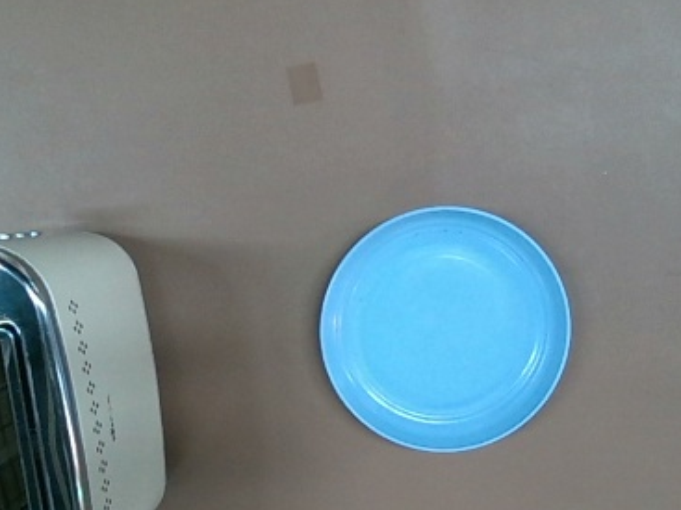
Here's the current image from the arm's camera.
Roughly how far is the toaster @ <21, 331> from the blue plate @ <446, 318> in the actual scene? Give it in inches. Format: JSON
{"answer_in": 12.5}
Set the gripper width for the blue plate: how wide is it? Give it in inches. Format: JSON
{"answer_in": 7.8}
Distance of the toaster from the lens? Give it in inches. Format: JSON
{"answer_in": 16.4}
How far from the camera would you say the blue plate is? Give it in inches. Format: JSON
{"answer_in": 23.0}
